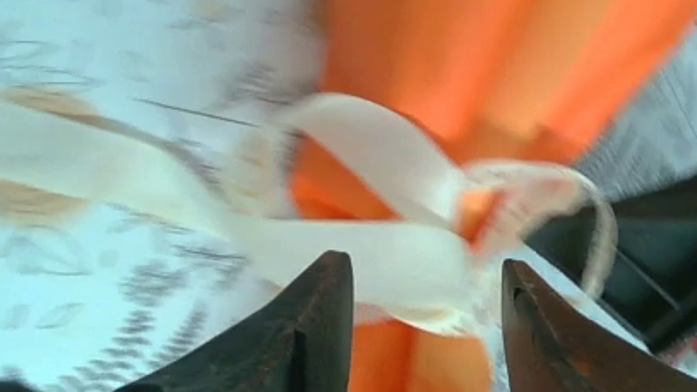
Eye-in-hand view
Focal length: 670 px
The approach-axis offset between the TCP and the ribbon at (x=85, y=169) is 6.9 centimeters.
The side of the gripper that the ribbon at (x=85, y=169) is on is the left.
